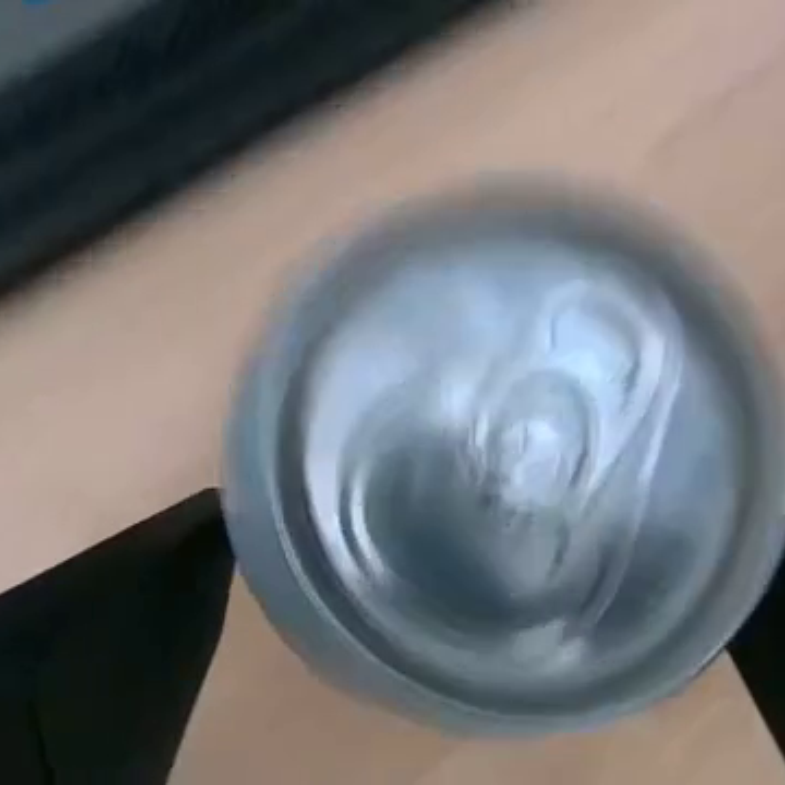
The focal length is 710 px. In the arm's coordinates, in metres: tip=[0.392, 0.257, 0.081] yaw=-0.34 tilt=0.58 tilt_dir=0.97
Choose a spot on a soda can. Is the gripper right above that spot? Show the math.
Soda can: pixel (504, 461)
Going straight down, the gripper lands at: (476, 521)
Offset right in the picture: about -0.008 m (measured in the arm's xy plane; from this camera angle, the point appears right of the landing spot)
Offset up in the picture: about 0.004 m
Picture right, in the arm's axes = (cos(yaw), sin(yaw)) = (cos(-0.34), sin(-0.34)) = (0.943, -0.333)
Picture up, in the arm's axes = (-sin(yaw), cos(yaw)) = (0.333, 0.943)
Move = offset right * picture right + offset up * picture up = -0.008 * (0.943, -0.333) + 0.004 * (0.333, 0.943) = (-0.006, 0.006) m
New position = tip + move = (0.392, 0.257) + (-0.006, 0.006) = (0.386, 0.263) m
Length of the move = sqrt((-0.006)^2 + 0.006^2) = 0.008 m
Lined up (within 0.02 m)? 0.008 < 0.02, so yes
